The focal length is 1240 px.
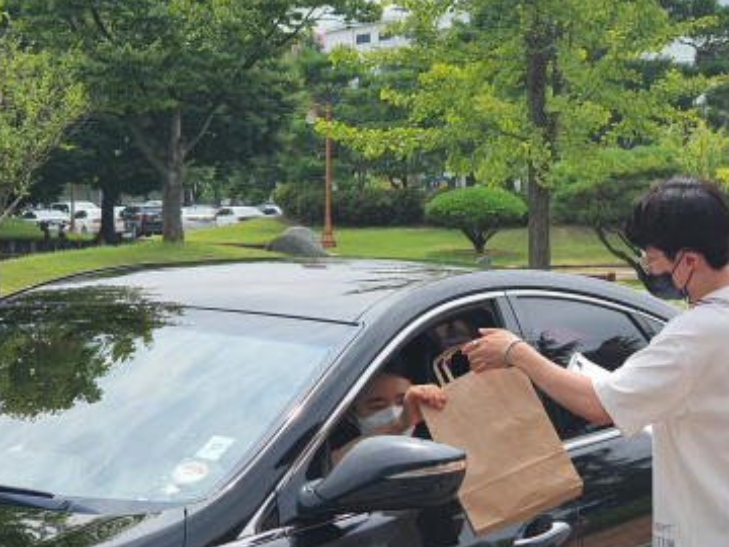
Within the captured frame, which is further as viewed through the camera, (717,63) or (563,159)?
(717,63)

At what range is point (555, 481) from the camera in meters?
2.95

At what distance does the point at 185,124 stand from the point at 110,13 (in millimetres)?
7700

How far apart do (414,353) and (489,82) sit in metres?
15.0

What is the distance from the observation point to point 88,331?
3.43 metres

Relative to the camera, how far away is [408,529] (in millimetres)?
2839

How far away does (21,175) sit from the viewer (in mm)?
23236

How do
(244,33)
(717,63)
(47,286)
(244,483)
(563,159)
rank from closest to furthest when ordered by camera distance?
(244,483)
(47,286)
(563,159)
(244,33)
(717,63)

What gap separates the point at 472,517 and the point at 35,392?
1192 mm

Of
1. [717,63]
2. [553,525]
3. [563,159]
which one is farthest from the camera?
[717,63]

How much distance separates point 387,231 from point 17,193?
801 inches

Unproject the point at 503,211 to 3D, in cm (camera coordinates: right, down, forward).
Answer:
(392, -174, 3545)

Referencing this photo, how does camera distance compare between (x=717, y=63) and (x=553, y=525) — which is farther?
(x=717, y=63)

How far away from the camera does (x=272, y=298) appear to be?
135 inches

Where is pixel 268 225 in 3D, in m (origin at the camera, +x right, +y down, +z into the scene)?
(-3.62, -1.78, 46.71)

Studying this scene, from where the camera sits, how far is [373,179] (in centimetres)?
5521

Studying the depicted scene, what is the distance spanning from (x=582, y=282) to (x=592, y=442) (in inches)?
24.0

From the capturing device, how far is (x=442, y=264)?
13.4ft

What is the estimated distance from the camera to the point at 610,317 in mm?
3937

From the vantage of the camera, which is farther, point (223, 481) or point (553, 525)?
point (553, 525)

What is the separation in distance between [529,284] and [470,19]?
616 inches

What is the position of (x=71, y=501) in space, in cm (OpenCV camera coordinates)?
(-65, 51, 273)

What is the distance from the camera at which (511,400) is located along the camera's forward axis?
2937 millimetres
